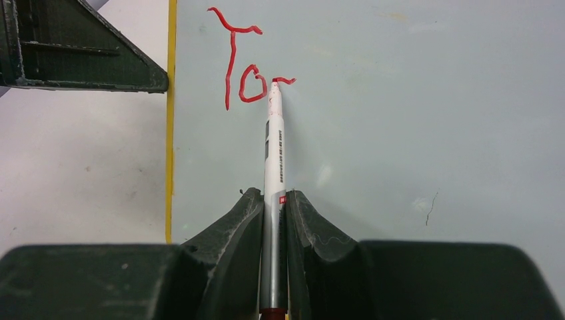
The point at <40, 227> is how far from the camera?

12.9 in.

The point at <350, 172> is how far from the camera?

7.0 in.

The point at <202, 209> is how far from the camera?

9.4 in.

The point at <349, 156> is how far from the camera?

6.8 in.

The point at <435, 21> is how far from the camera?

5.3 in.

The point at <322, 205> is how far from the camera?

7.6 in.

